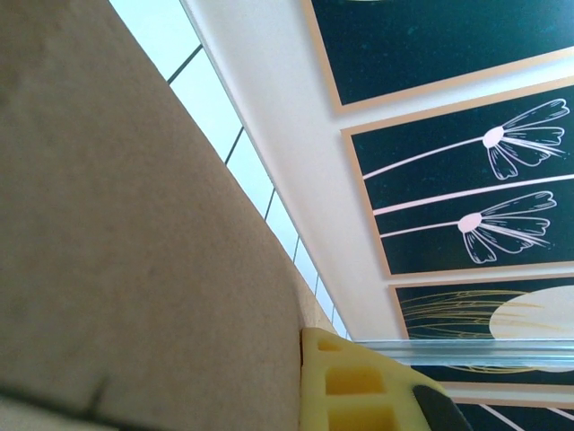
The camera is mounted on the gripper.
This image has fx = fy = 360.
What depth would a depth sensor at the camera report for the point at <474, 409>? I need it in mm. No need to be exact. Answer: about 705 mm
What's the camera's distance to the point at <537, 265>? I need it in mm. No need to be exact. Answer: about 568 mm
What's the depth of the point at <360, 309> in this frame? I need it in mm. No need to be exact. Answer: about 747 mm
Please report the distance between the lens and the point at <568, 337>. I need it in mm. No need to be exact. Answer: about 692 mm
